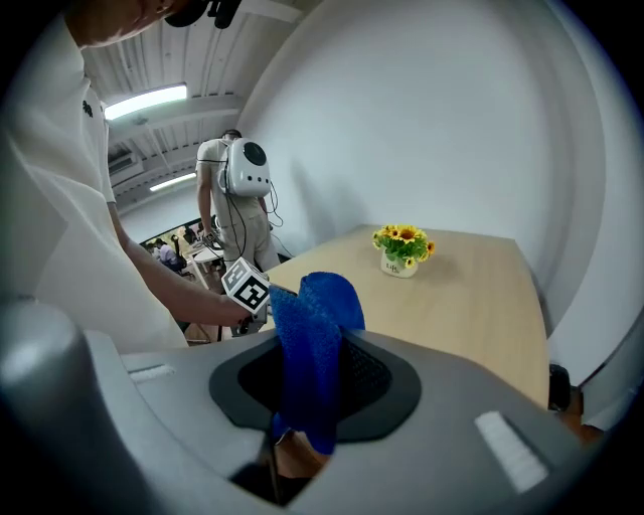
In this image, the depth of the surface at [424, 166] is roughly 678 millimetres.
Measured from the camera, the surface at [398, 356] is 63 millimetres away.
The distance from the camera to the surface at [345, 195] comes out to 1195 millimetres.
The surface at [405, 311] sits 357 millimetres from the camera.
